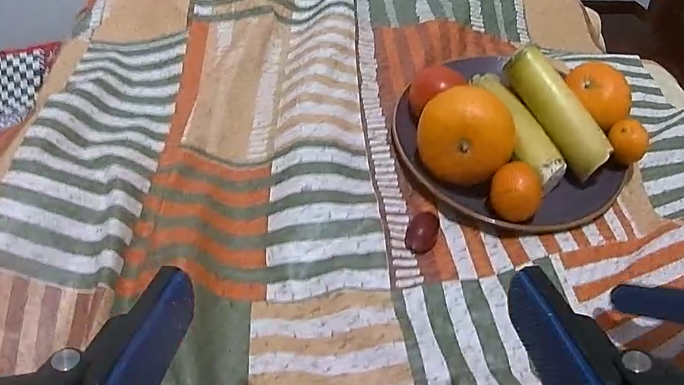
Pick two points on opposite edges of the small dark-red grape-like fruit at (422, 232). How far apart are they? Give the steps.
Physical span ≈ 2.9 cm
Edge pixels: (417, 254), (428, 210)
Span in pixels = √((428 − 417)² + (254 − 210)²) = 45 px
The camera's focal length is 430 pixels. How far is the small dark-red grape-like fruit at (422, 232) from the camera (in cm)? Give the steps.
Depth = focal length × physical span / span in pixels = 430 × 2.9 / 45 = 27.7 cm
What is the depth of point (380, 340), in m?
0.213
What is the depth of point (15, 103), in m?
0.577
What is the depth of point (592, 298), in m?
0.221
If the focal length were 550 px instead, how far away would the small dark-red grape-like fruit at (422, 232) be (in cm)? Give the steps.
Depth = focal length × physical span / span in pixels = 550 × 2.9 / 45 = 35.4 cm
